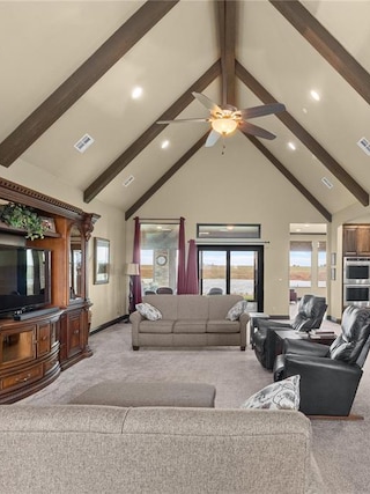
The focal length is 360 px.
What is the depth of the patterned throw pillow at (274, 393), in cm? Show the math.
Opposite edges: (242, 404), (299, 404)
True span ≈ 24.9 cm
Apparent span = 299 - 242 = 57 px
Depth = focal length * true span / apparent span = 360 * 24.9 / 57 = 157.3 cm
